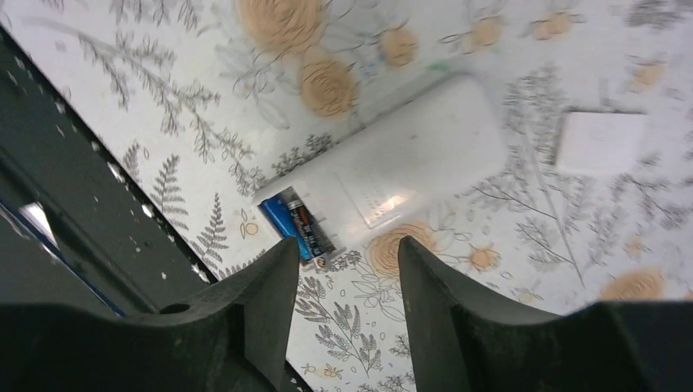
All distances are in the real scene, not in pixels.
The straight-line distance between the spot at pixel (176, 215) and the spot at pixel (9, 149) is 8.5 cm.
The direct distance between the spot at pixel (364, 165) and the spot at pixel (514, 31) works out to 9.9 cm.
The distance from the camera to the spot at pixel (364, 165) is 17.7 cm.
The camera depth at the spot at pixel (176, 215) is 19.9 cm.
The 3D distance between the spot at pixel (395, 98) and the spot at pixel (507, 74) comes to 5.9 cm.
